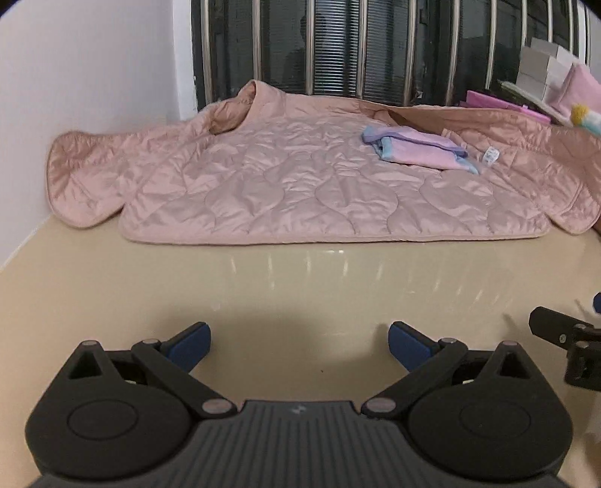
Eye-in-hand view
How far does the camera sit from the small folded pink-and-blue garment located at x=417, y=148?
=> 14.7 inches
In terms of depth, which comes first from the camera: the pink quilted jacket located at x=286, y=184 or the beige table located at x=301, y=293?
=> the beige table
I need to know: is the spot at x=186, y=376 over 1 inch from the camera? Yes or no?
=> yes
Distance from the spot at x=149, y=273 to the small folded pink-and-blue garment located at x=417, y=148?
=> 15.0 inches
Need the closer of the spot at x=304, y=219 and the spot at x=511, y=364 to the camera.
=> the spot at x=511, y=364
